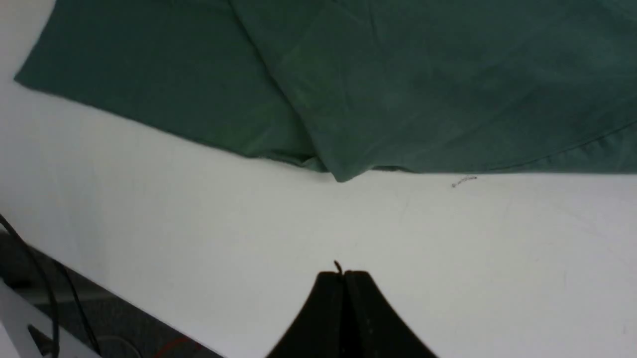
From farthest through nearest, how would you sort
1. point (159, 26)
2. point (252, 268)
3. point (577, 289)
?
1. point (159, 26)
2. point (252, 268)
3. point (577, 289)

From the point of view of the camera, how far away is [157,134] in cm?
40.6

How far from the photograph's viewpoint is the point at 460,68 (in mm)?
308

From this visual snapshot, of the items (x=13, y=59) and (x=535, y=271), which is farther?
(x=13, y=59)

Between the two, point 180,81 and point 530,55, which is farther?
point 180,81

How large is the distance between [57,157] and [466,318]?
0.393 metres

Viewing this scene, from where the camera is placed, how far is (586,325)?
26.0 cm

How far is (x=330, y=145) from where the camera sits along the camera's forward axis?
335 mm

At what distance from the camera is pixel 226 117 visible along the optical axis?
37.8 cm

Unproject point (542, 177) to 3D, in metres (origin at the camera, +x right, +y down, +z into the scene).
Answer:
(0.134, -0.006, 0.282)

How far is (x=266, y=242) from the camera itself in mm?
339

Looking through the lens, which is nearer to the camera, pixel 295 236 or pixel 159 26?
pixel 295 236

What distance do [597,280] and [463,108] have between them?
0.433 feet

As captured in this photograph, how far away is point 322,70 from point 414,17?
7.7cm

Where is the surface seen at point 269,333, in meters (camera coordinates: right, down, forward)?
(-0.042, 0.106, 0.326)

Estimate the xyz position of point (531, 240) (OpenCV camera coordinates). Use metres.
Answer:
(0.124, 0.033, 0.277)

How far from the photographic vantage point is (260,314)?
330mm

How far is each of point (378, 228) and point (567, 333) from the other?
0.417 ft

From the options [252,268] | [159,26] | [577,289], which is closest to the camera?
[577,289]

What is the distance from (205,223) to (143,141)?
0.108 meters

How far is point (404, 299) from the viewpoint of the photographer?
0.298 m

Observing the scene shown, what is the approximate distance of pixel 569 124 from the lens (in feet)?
0.922

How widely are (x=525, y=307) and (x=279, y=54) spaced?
257mm
